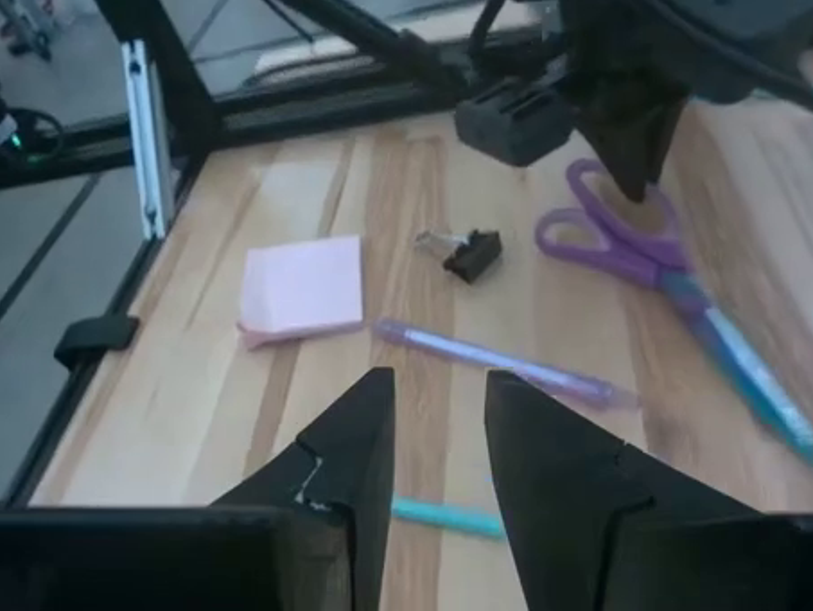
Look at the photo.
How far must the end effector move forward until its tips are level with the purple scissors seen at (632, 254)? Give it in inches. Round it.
About 8 in.
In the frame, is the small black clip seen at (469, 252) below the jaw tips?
No.
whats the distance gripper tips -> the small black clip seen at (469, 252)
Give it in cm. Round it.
About 23 cm.
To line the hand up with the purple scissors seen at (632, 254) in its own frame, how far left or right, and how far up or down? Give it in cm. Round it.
12 cm to the right, 4 cm down.
